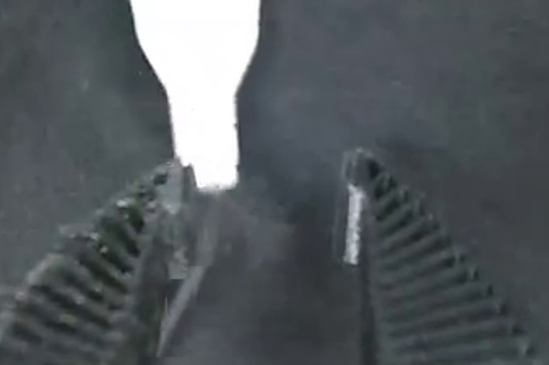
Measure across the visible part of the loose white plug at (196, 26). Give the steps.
Actual size: about 2.0 cm
Endpoints: (140, 46), (260, 4)
Apparent size = sqrt((260 - 140)^2 + (46 - 4)^2) = 127 px
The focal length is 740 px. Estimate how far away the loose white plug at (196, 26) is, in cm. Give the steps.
Depth = focal length * actual size / apparent size = 740 * 2.0 / 127 = 11.7 cm
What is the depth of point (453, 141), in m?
0.145
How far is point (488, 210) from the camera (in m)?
0.150
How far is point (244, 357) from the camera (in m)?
0.151
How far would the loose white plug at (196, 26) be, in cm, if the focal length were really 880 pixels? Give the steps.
Depth = focal length * actual size / apparent size = 880 * 2.0 / 127 = 13.9 cm
